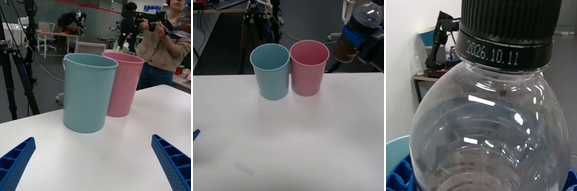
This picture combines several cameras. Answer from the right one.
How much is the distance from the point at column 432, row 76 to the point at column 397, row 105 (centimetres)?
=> 39.9 centimetres
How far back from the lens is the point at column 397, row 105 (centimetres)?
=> 183.9 centimetres
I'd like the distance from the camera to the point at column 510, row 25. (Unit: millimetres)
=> 68 millimetres
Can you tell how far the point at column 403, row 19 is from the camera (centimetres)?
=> 174.2 centimetres
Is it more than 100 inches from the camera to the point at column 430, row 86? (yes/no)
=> no
